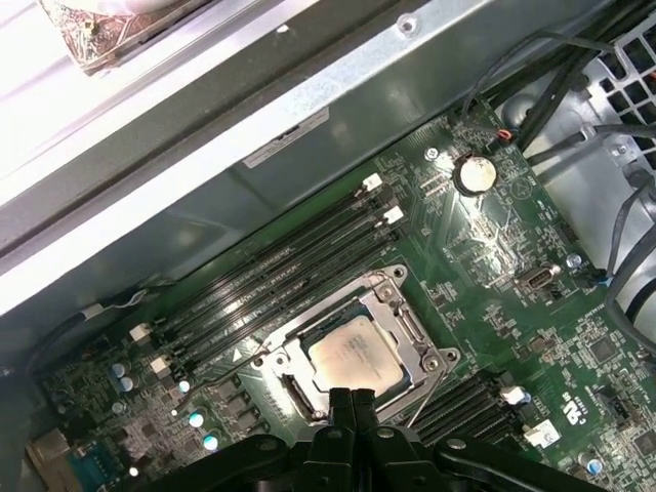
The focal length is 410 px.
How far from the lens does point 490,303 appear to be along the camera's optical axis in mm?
229

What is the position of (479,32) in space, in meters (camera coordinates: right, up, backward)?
(0.052, 0.074, -0.137)

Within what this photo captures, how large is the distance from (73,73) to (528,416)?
338mm

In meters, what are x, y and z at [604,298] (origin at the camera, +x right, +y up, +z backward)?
(0.159, -0.027, -0.229)

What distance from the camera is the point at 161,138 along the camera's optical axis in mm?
81

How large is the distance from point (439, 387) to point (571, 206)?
13.4cm

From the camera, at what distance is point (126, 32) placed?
0.250m

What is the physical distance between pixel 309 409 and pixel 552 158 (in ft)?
0.678

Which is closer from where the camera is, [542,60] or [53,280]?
[53,280]

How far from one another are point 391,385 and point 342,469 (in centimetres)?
13.4

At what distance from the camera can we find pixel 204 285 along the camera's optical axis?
0.757 feet

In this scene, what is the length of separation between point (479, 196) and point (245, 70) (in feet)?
0.596

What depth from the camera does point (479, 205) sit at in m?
0.230

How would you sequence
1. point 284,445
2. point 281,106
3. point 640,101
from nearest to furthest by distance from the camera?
point 281,106 < point 284,445 < point 640,101

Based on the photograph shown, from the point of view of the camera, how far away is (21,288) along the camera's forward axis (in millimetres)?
83

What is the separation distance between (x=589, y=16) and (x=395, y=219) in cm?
16.0

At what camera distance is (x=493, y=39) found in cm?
15.7

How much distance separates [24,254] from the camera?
0.082m

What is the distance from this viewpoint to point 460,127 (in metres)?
0.231

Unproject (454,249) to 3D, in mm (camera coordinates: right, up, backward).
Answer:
(73, 1, -230)

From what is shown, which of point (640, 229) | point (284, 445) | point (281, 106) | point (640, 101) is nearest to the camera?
point (281, 106)

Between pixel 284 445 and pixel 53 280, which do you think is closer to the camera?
pixel 53 280

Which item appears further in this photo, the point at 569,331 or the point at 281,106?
the point at 569,331
